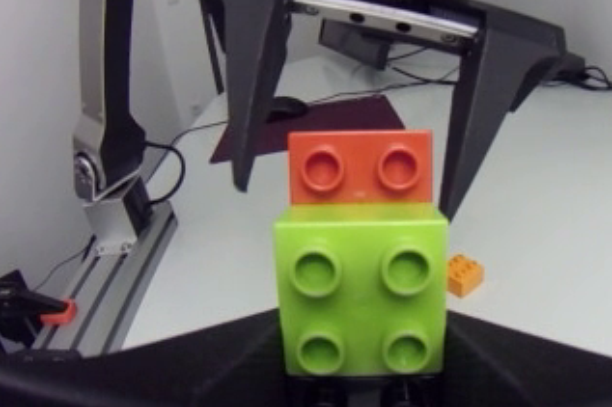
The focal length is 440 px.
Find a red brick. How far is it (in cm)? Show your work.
Position in the image: (363, 166)
Endpoints: (289, 168), (433, 165)
Apparent size = sqrt((433 - 289)**2 + (168 - 165)**2) = 144 px
Actual size ~ 3.3 cm
Depth = focal length * actual size / apparent size = 440 * 3.3 / 144 = 10.1 cm
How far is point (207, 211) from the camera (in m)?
0.583
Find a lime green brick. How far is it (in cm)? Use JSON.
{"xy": [361, 292], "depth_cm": 8.2}
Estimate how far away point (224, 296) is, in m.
0.419
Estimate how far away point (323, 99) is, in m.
0.995
